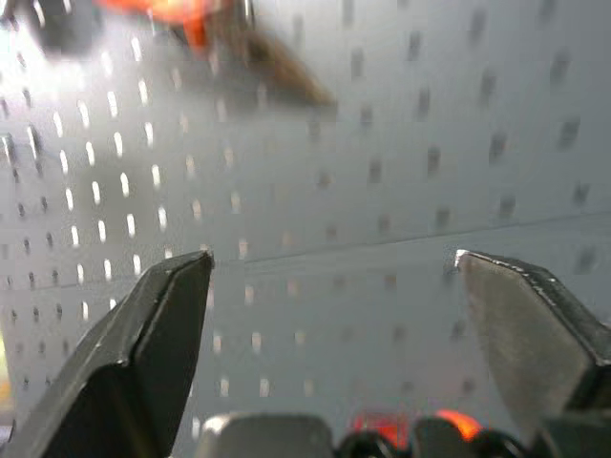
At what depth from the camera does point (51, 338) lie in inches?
9.89

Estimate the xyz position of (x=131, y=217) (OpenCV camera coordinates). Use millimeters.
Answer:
(-102, -8, 219)

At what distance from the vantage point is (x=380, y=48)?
168 millimetres

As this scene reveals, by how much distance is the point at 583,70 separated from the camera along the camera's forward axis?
0.474 ft

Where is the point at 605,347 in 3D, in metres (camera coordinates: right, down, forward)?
(0.050, 0.019, 0.061)

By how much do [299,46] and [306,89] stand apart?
0.067 ft

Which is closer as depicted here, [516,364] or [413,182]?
[516,364]

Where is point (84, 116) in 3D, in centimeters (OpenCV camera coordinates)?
(-13.2, -6.8, 22.2)

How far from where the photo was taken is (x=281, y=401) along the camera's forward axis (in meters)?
0.200

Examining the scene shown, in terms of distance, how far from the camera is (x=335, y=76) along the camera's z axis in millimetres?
175

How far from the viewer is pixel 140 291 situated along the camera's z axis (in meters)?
0.075

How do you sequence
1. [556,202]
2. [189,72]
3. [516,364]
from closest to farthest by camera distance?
[516,364] < [556,202] < [189,72]

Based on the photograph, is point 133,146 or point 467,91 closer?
point 467,91

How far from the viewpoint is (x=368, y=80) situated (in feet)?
0.562

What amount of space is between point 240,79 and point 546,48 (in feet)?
0.446

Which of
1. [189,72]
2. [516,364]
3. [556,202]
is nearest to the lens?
[516,364]

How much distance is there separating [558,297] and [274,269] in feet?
0.466

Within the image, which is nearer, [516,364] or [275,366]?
[516,364]

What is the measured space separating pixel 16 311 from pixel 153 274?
0.831 feet

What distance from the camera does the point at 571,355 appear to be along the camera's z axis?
6.4 cm

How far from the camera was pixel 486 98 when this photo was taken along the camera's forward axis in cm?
15.7

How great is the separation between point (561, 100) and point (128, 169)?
21.6 centimetres

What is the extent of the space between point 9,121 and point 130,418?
0.872 ft
